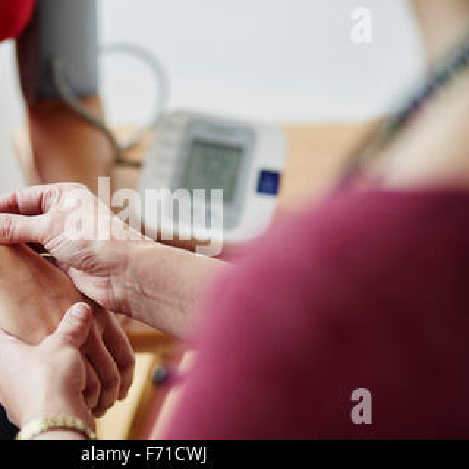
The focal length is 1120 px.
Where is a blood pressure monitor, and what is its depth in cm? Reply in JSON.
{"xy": [210, 169], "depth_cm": 119.7}
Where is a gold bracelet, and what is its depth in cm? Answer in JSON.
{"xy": [54, 425], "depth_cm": 82.4}
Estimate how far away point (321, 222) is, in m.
0.64
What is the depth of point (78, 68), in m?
1.27
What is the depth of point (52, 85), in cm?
125.3
